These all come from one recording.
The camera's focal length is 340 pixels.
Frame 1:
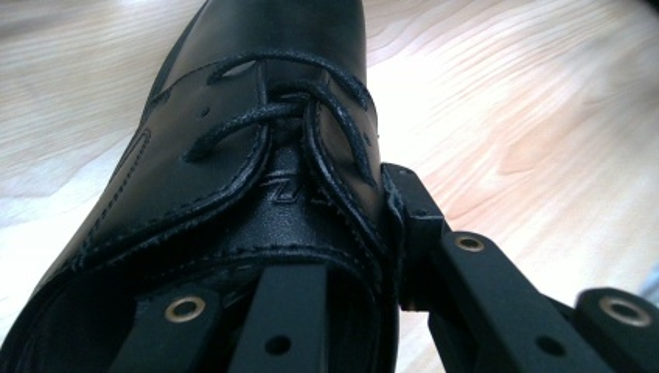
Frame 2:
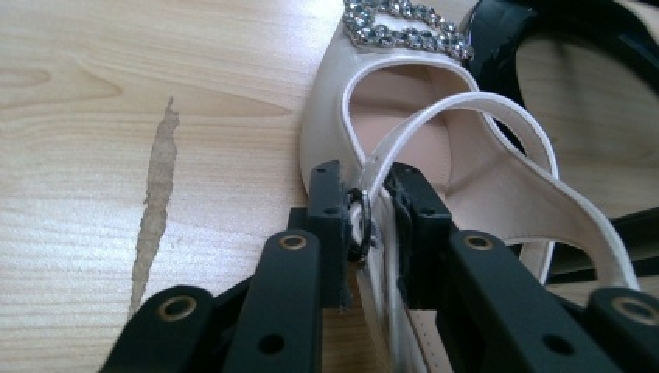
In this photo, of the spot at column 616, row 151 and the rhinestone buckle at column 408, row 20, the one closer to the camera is the rhinestone buckle at column 408, row 20.
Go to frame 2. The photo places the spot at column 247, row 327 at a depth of 2.1 in.
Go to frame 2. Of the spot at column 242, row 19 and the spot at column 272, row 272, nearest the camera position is the spot at column 272, row 272.
